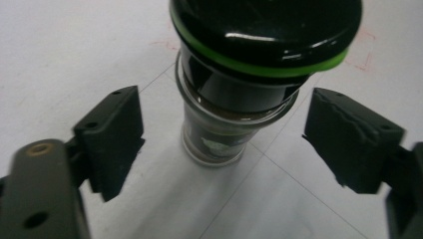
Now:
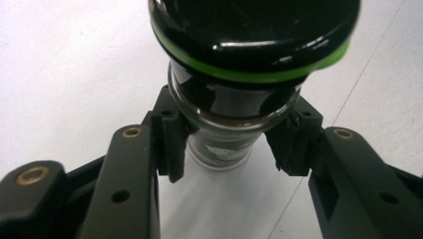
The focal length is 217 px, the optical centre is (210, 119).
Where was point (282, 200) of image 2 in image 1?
out of view
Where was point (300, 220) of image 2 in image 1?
out of view
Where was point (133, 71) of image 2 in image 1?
out of view
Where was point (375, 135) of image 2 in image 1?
out of view
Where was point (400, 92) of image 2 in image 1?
out of view
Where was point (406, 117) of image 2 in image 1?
out of view
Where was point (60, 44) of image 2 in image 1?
out of view
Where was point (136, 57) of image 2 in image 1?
out of view
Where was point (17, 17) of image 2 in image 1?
out of view
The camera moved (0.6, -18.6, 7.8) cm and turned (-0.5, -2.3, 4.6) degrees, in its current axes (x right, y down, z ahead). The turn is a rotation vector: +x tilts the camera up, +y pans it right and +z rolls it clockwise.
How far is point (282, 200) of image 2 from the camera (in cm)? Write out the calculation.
Match in image 1: out of view, so can't triangulate
Depth ≈ 12.5 cm
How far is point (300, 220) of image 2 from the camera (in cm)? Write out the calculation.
Match in image 1: out of view, so can't triangulate
Depth ≈ 12.1 cm
